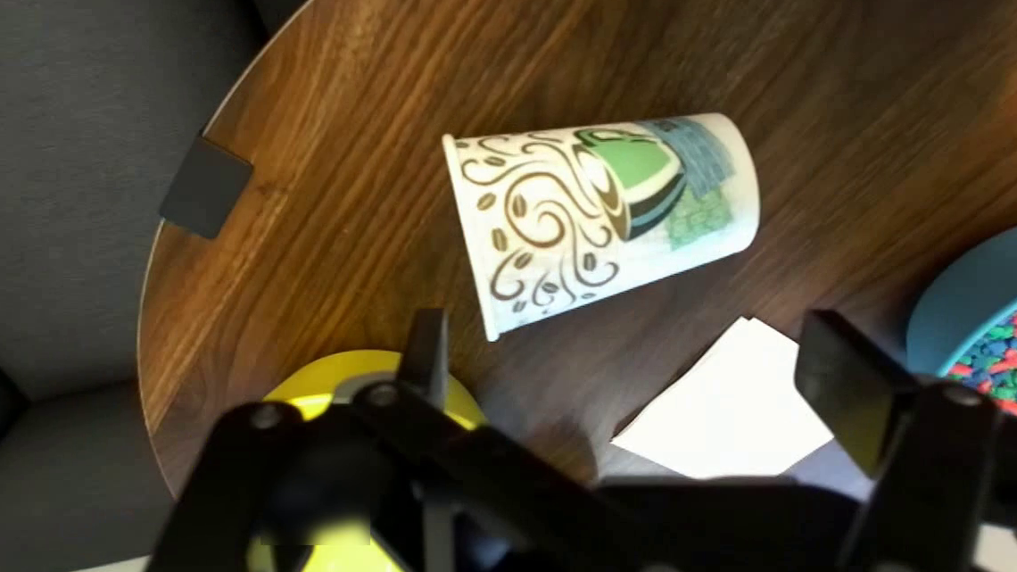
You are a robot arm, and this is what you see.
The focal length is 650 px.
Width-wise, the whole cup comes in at 6.0 centimeters.
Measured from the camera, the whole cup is 21.6 centimeters away.
